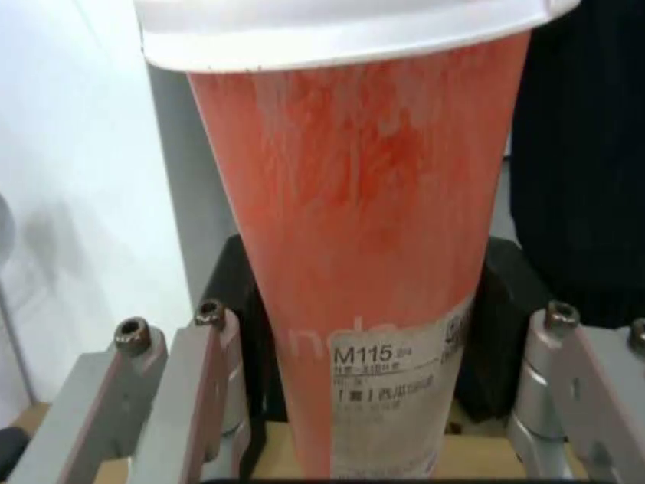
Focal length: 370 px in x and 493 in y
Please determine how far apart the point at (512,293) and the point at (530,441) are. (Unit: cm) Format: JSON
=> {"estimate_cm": 2.7}
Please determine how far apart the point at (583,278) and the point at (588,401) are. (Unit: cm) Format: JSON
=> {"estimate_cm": 97.3}
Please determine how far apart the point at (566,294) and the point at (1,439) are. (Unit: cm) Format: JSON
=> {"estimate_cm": 131.5}
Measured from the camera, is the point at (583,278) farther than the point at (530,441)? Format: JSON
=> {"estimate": true}
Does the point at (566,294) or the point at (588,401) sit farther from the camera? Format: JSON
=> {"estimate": "point at (566,294)"}
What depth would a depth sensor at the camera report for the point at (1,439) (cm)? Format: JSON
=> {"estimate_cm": 83.3}
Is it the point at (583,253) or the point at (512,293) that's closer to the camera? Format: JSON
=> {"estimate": "point at (512,293)"}
